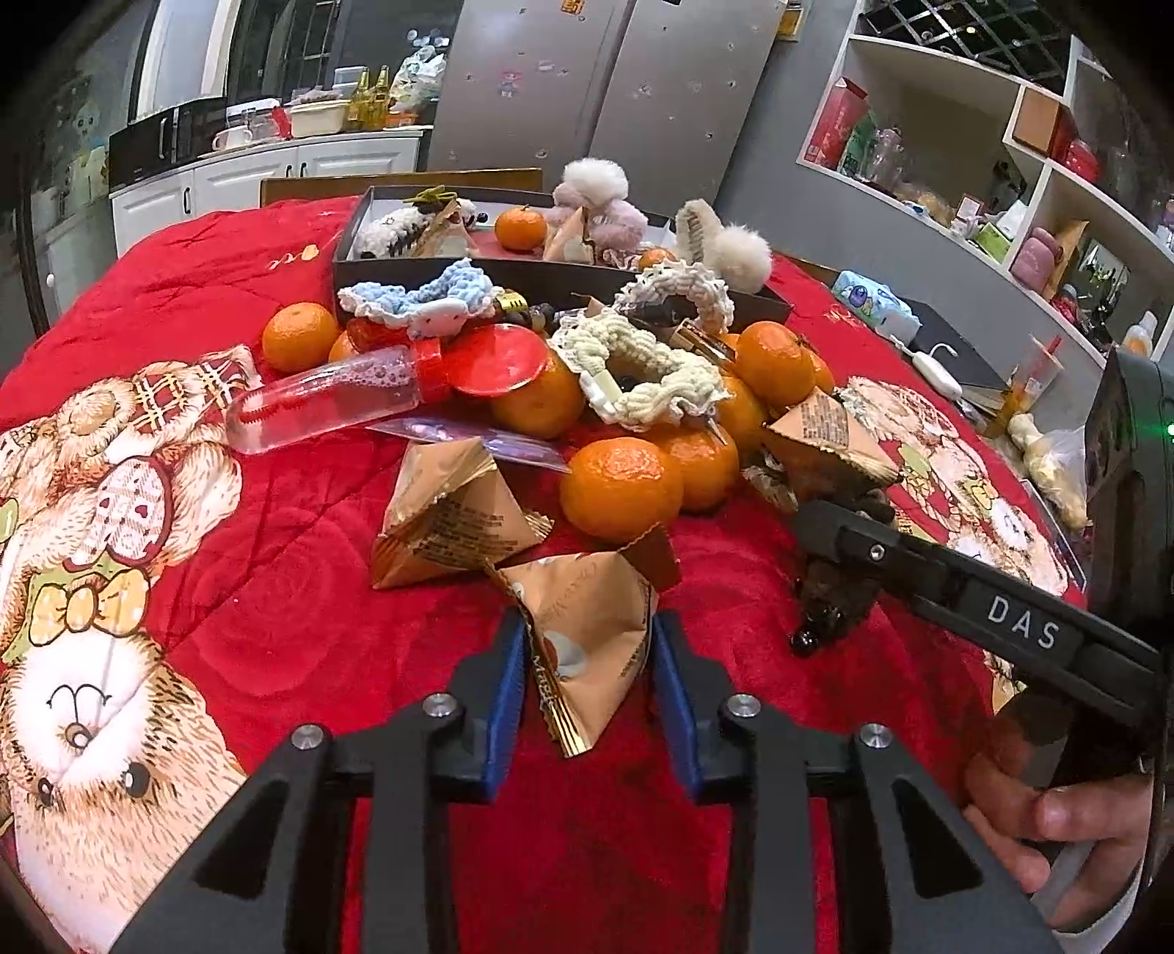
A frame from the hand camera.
Question: What's the actual width across the tangerine @ (621, 488), in mm? Just the number.
Answer: 38

Question: Hey, which is nearer the camera, the red cap @ (425, 352) or the tan pyramid snack packet @ (454, 514)?
Answer: tan pyramid snack packet

Question: distance camera the tangerine @ (621, 488)
I need it in mm. Just the number.
Answer: 135

